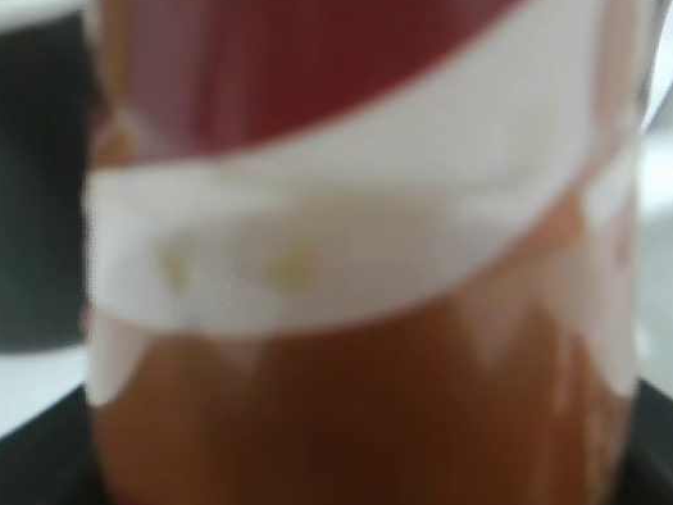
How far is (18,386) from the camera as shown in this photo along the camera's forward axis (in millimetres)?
177

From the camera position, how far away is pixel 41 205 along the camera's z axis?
142mm

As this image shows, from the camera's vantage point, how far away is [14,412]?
6.78 inches

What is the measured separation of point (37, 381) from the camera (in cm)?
17.9

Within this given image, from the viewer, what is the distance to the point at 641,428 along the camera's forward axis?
7.5cm

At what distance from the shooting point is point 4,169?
0.433ft

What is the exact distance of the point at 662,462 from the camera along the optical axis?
6.9cm

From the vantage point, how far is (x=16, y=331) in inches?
6.56

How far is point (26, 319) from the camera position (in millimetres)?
164
